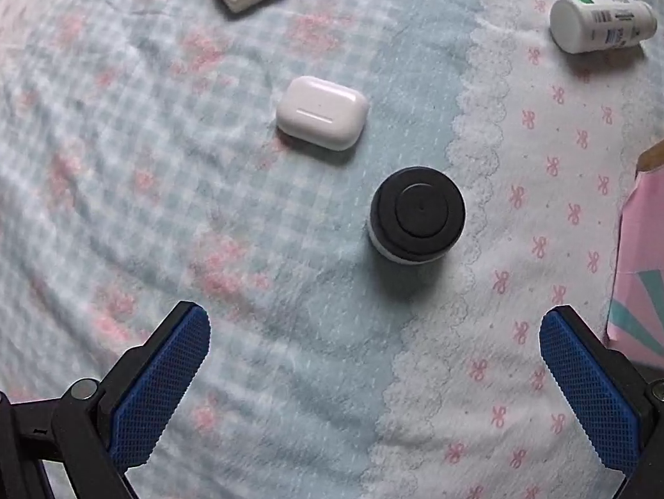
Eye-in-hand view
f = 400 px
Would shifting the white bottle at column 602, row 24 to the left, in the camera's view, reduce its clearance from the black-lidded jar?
yes
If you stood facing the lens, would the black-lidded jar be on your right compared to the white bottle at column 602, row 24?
yes
